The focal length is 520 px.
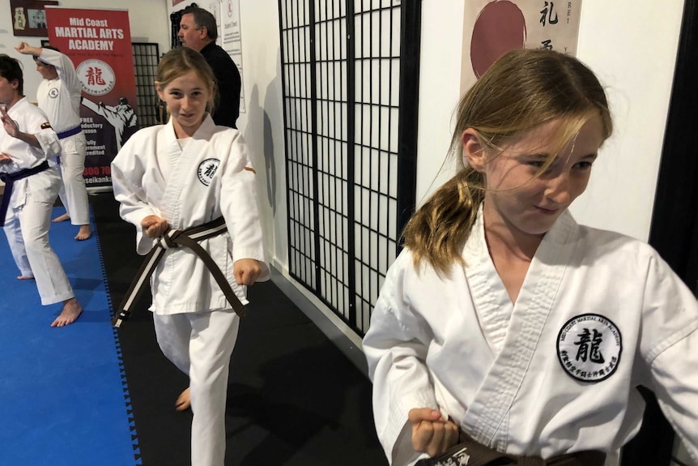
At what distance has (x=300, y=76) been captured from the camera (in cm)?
352

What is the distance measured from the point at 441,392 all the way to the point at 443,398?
1cm

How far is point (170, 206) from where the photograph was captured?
77.4 inches

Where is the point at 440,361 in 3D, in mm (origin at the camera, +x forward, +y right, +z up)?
(1031, 181, -256)

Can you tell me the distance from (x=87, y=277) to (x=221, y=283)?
284 centimetres

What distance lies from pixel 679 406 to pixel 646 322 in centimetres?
15

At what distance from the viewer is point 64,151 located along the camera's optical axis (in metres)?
5.01

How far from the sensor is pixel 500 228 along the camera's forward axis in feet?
3.44

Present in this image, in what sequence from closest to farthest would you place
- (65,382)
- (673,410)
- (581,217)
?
(673,410)
(581,217)
(65,382)

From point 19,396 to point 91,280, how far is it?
166cm

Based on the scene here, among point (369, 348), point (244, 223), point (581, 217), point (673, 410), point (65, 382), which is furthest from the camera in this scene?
point (65, 382)

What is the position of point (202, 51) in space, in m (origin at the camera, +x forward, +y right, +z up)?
(3.64, -1.03, 1.28)

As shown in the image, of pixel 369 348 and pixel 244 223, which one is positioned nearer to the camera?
pixel 369 348

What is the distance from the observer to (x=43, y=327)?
3.35m

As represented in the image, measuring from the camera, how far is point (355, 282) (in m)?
3.14

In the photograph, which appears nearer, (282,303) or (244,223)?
(244,223)

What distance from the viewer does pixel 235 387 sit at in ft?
8.80

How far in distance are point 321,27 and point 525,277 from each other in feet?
8.46

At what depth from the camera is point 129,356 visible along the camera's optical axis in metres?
2.97

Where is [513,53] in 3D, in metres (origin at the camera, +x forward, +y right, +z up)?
(0.97, 0.31, 0.34)

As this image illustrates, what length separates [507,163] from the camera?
3.02 ft

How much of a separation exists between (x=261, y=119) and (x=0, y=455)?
293 centimetres

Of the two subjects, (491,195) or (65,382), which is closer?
(491,195)
